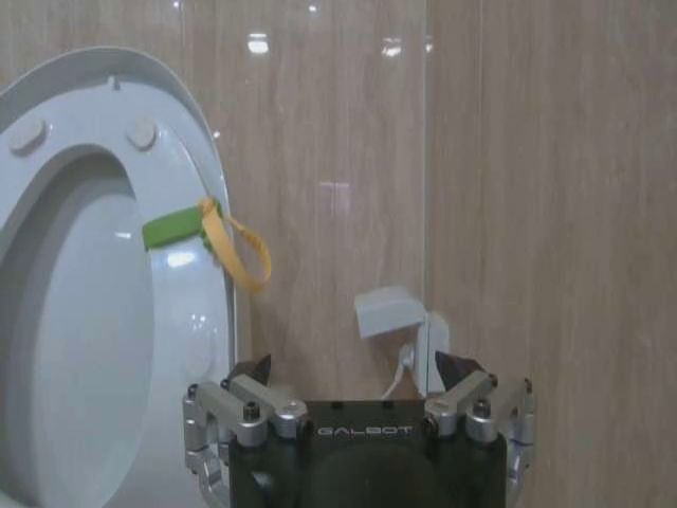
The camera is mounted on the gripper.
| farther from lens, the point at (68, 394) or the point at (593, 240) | The point at (68, 394) |
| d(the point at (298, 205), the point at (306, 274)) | 11.0 cm |
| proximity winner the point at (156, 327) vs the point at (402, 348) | The point at (156, 327) |
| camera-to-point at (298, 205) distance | 72.4 cm |
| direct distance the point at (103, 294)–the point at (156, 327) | 11.8 cm |
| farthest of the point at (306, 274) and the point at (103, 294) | The point at (306, 274) |
